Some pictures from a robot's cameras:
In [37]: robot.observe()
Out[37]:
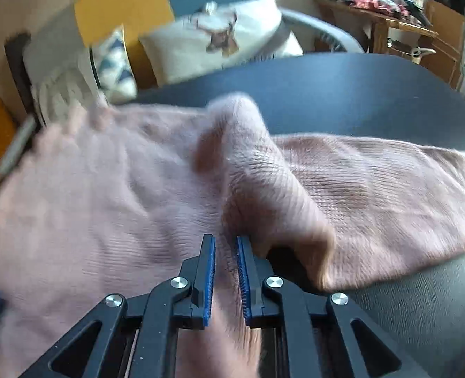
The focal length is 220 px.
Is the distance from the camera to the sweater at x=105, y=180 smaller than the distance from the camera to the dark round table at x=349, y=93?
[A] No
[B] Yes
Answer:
B
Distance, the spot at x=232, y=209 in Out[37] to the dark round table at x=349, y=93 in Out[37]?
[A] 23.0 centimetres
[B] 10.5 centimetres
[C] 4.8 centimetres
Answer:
A
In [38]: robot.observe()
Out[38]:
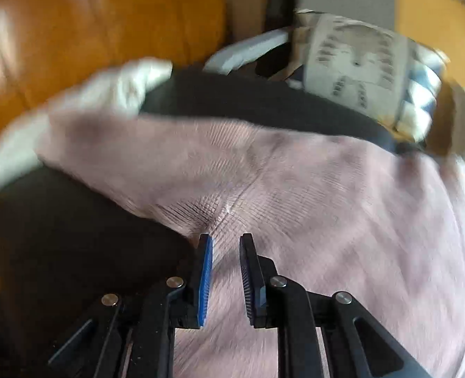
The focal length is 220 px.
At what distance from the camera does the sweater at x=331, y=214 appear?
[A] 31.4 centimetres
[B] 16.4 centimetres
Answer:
B
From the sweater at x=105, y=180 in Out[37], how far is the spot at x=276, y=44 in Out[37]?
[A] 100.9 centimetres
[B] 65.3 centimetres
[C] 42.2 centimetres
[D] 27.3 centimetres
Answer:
B
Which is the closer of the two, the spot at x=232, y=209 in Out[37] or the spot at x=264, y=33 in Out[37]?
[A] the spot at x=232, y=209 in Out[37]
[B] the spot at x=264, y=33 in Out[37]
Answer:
A
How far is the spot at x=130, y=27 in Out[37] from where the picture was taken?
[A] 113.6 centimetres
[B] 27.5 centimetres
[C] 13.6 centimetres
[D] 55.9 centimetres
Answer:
D
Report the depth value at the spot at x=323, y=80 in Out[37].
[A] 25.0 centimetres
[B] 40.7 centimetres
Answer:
A
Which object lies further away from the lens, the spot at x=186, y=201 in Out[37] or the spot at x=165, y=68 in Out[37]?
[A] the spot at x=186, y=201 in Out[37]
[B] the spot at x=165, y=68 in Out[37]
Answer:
B
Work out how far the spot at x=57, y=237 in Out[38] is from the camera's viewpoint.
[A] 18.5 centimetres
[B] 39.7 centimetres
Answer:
A
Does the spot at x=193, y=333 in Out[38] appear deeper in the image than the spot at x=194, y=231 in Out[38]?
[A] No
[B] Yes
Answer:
A
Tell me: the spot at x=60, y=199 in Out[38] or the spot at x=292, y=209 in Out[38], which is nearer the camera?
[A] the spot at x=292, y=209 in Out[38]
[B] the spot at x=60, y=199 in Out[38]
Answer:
A
